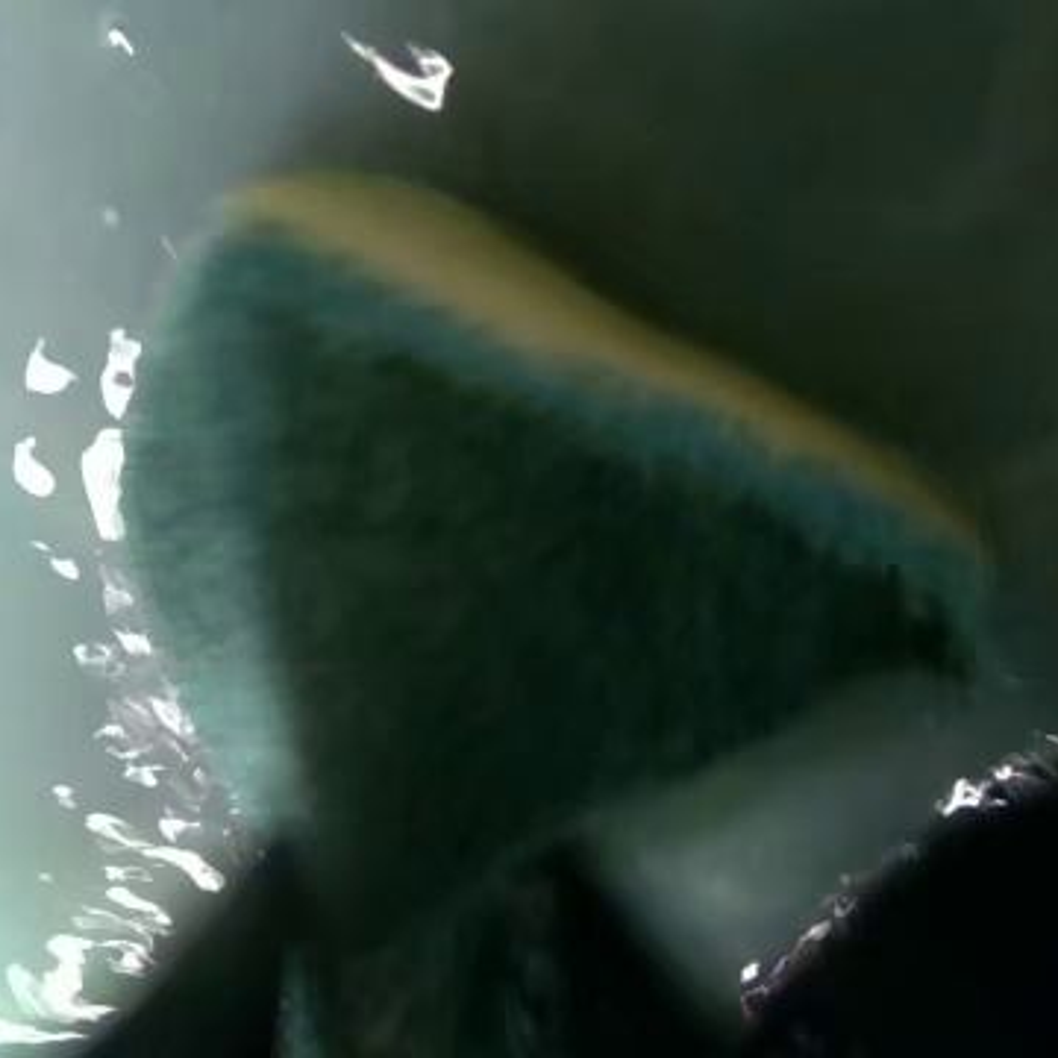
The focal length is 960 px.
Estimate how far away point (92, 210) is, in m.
0.08
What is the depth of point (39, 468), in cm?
9.5
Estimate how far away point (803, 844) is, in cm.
10.2
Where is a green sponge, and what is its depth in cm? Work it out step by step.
Location: (524, 556)
Edges: (369, 180), (658, 784)
Size in the image = √((658 - 369)² + (784 - 180)²) = 670 px
Actual size ≈ 6.1 cm
Distance from the camera = focal length · actual size / size in the image = 960 · 6.1 / 670 = 8.7 cm
